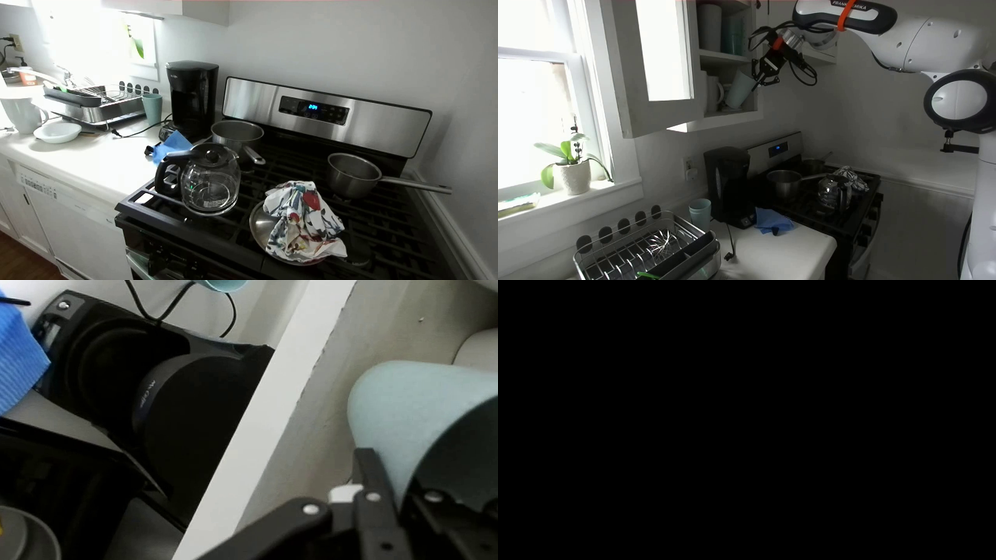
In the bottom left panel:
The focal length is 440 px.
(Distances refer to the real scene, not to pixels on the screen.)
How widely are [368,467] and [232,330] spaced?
2.244 ft

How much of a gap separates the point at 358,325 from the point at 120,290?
1.679 feet

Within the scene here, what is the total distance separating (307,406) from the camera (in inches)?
9.91

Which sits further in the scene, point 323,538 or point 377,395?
point 377,395

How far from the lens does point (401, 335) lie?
28.4cm

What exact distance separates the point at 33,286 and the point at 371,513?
62.8 centimetres

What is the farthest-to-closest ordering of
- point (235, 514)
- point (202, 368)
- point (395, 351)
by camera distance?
1. point (202, 368)
2. point (395, 351)
3. point (235, 514)

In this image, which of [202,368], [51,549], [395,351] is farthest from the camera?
[51,549]

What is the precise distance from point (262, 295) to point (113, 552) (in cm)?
49.5

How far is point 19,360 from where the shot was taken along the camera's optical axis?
615mm

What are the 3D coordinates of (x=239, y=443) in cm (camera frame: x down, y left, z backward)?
(1.4, 0.5, -26.7)

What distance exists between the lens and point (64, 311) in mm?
621

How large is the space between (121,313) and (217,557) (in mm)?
602

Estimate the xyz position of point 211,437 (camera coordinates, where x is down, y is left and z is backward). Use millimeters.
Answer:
(19, 38, -465)

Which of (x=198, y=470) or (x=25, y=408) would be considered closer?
(x=198, y=470)

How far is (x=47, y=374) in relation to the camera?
62.3 cm

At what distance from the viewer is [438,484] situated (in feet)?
0.684

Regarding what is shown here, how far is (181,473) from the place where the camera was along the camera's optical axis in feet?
1.517

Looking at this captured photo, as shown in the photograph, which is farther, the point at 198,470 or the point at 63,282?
the point at 63,282

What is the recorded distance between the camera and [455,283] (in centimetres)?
30.2

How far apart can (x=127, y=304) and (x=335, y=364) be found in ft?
1.687

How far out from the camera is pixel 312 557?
4.68 inches

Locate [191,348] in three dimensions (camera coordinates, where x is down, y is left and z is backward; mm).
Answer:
(-88, 70, -561)
